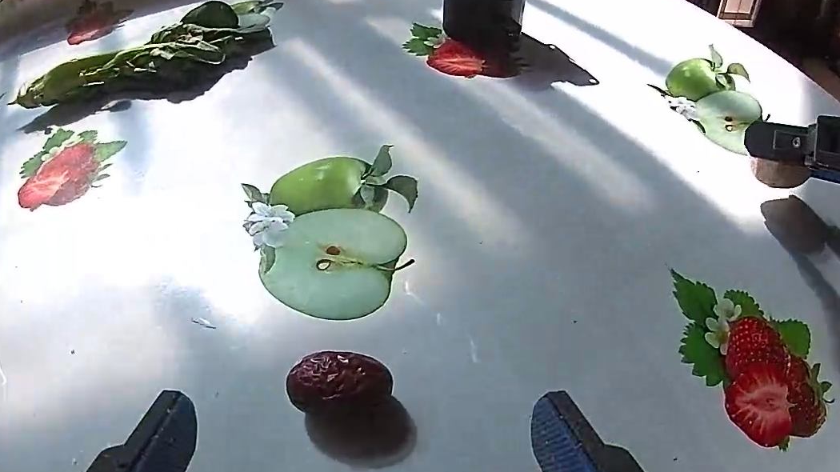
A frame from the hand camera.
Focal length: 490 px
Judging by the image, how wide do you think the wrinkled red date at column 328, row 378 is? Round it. 2 cm.
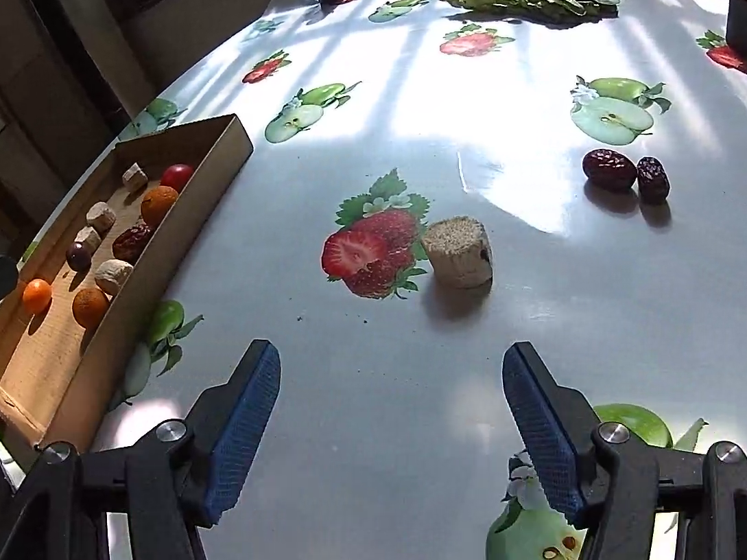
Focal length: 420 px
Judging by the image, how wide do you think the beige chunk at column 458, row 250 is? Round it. 3 cm.
